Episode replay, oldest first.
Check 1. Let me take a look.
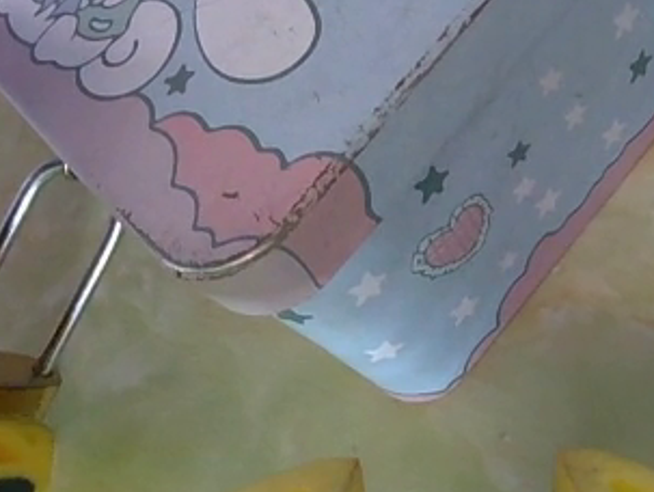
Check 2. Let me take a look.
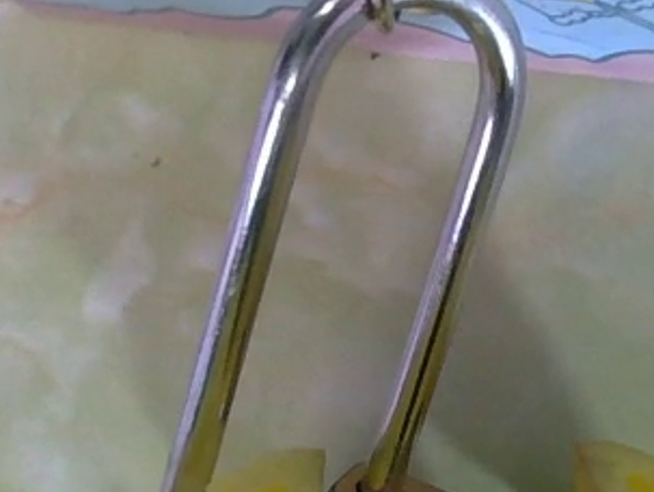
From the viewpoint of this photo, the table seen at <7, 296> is 13.2 centimeters away.
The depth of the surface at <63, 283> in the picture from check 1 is 24.6 centimeters.
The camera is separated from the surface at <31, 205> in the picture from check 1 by 26.5 centimeters.
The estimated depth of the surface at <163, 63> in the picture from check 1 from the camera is 14.6 centimeters.
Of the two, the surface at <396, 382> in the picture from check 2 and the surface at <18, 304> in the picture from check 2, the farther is the surface at <18, 304> in the picture from check 2.
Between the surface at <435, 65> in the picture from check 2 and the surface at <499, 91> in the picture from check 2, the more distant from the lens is the surface at <435, 65> in the picture from check 2.
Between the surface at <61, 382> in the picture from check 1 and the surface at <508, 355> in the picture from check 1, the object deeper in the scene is the surface at <61, 382> in the picture from check 1.
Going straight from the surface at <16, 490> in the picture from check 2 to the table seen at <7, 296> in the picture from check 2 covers 2.7 centimeters.
